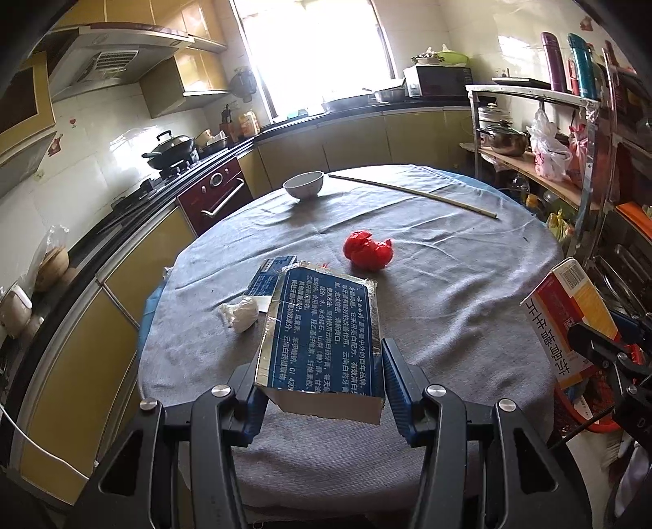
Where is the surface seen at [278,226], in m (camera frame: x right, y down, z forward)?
(-0.112, -0.125, 0.580)

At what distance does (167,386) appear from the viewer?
291 millimetres

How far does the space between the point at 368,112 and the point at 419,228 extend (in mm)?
1310

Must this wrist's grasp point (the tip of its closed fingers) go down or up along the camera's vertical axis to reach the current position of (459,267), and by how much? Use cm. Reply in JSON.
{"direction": "up", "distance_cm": 5.2}

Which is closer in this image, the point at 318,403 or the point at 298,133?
the point at 318,403

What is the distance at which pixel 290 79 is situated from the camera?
1.636 metres

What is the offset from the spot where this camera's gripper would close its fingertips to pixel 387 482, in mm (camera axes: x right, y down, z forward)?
(54, 141, 28)

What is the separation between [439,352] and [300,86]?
2286mm

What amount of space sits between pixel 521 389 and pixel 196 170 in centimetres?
119.0

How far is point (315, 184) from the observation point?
626mm

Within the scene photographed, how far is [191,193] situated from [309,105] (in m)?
1.575

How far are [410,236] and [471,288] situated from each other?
15.8 cm

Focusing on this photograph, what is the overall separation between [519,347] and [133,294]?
0.798 meters

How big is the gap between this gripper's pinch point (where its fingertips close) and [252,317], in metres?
0.230

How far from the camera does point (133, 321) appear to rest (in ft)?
1.673

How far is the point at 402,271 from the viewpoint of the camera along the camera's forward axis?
14.07 inches

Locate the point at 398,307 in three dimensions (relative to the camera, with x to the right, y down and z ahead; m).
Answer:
(0.093, 0.036, 0.309)

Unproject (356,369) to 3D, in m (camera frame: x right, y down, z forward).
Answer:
(0.012, 0.036, 0.095)

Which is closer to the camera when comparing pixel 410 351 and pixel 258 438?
pixel 258 438

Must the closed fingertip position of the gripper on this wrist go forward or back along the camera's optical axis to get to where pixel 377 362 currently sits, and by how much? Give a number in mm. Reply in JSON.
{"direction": "back", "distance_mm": 30}

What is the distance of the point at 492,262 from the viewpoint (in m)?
0.318

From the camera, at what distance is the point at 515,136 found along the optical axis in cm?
65.5

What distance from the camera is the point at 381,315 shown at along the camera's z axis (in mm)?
307

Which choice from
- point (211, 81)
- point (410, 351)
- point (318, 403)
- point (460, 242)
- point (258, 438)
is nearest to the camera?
point (318, 403)

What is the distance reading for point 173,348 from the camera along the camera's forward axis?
350mm

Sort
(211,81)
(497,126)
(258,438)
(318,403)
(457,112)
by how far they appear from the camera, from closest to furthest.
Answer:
1. (318,403)
2. (258,438)
3. (497,126)
4. (457,112)
5. (211,81)

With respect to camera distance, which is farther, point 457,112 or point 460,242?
point 457,112
